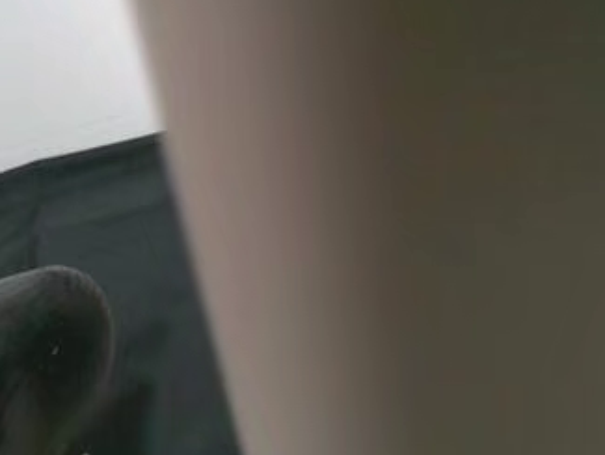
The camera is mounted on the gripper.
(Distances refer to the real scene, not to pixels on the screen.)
### Q: distance between pixel (67, 159) and pixel (34, 336)?
Around 465 millimetres.

### Q: distance between pixel (60, 122) and pixel (47, 187)?
Around 48 millimetres.

### Q: distance between pixel (12, 418) and pixel (110, 213)?
Around 396 millimetres.

### Does pixel (12, 418) sit beyond the 40 millimetres mark from the camera?
yes

### Camera distance of pixel (67, 159)?
The camera is 517 millimetres from pixel (67, 159).

### distance camera pixel (34, 336)
Roughly 76 millimetres.

### Could you check if pixel (60, 122) is closer to the camera than 300 millimetres?
no

### Distance of pixel (47, 187) from the lens?
494 millimetres or so.

